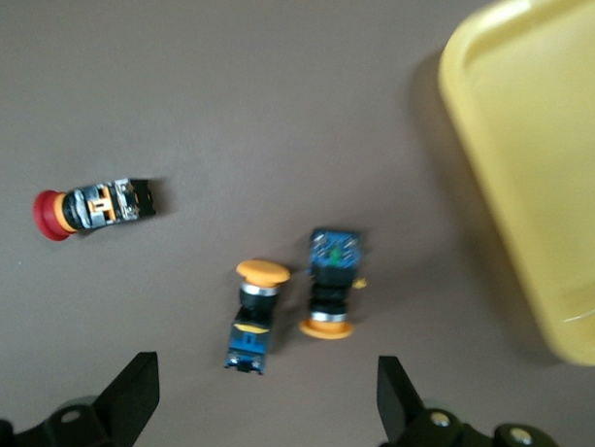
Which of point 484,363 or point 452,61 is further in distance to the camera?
point 484,363

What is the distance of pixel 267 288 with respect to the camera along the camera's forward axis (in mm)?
274

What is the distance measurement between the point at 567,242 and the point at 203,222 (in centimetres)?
28.4

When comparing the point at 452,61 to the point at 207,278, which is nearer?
the point at 452,61

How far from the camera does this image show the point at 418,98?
0.924ft

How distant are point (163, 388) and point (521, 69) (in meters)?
0.378

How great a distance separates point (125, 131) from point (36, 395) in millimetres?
240

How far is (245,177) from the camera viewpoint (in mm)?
293

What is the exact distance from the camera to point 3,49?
28.9 cm

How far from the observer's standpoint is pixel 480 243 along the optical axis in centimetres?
29.1

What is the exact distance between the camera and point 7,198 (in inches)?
11.85

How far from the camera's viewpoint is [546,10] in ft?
0.851

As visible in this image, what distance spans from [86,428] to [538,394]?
335 mm

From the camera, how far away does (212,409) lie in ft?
1.033

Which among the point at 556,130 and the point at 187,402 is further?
the point at 187,402

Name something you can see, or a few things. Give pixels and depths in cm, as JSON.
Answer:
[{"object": "yellow tray", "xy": [537, 157], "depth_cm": 28.2}]

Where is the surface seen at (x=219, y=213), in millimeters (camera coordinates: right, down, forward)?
(-61, -8, 297)

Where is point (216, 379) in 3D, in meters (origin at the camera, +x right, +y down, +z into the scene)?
(-0.068, 0.131, 0.312)
